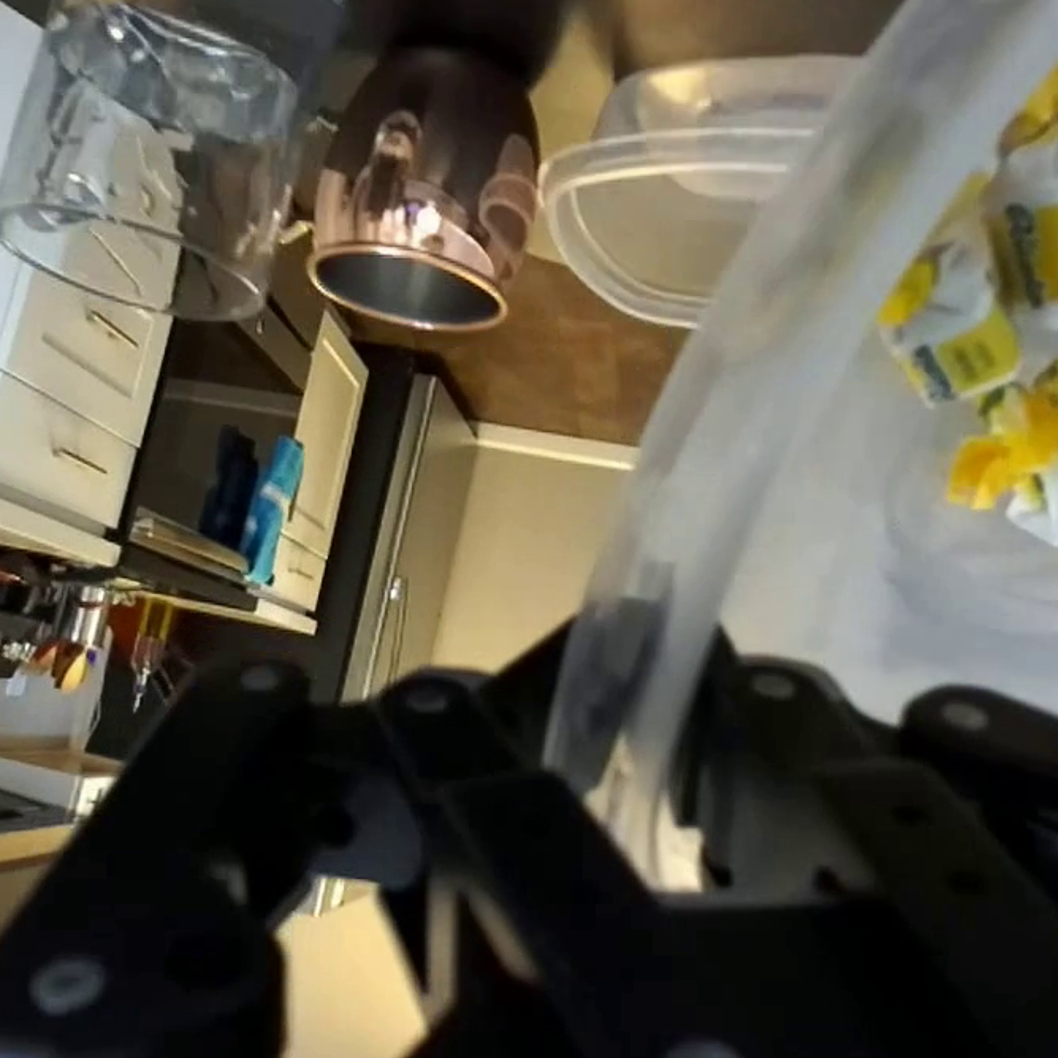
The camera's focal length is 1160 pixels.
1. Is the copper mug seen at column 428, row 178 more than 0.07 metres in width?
yes
